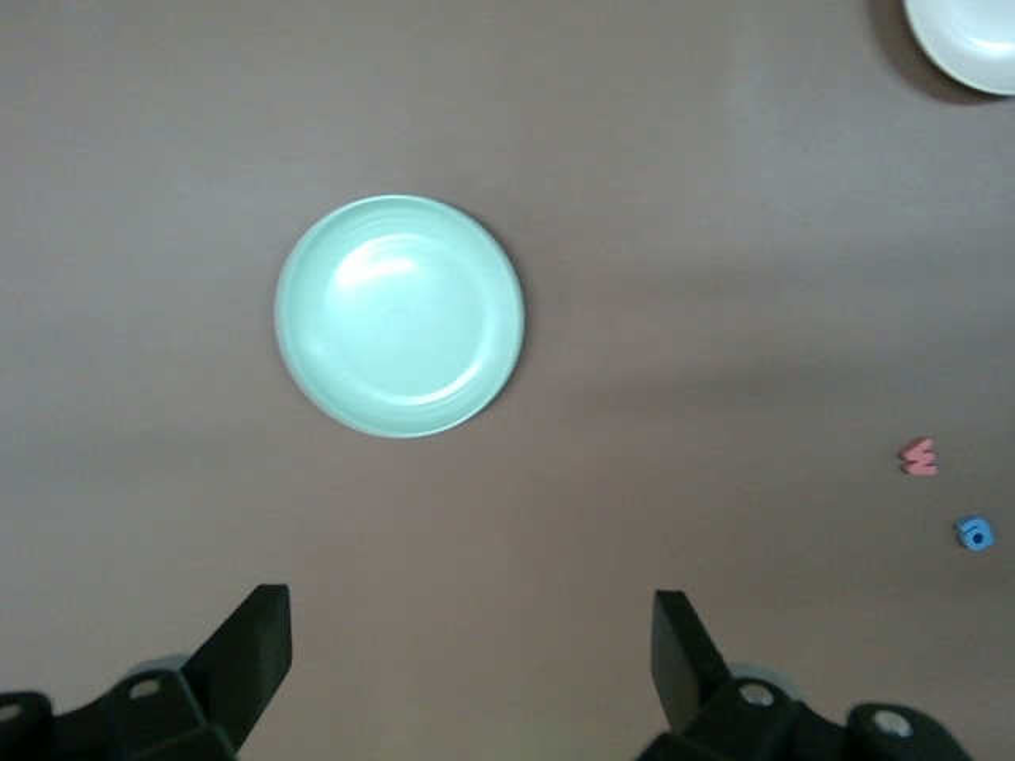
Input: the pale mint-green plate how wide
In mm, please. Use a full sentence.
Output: Side to side, the width of the pale mint-green plate is about 204 millimeters.
